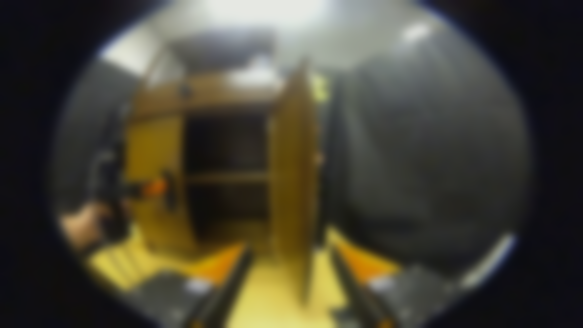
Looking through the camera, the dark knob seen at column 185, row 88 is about 31.3 centimetres away.
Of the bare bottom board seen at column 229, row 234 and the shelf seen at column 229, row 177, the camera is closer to the shelf.
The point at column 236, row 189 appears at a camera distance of 67.5 centimetres.
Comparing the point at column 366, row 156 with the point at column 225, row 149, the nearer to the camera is the point at column 225, row 149.
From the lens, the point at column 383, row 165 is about 68.4 centimetres away.
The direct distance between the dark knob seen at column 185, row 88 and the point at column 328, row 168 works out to 92.3 centimetres.
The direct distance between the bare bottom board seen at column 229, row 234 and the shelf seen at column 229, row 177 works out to 29.2 centimetres.
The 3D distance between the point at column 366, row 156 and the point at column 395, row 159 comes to 18.9 centimetres.
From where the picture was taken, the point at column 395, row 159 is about 62.2 centimetres away.
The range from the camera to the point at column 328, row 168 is 102.9 centimetres.
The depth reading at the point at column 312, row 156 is 16.9 centimetres.
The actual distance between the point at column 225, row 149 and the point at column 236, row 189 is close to 20.3 centimetres.
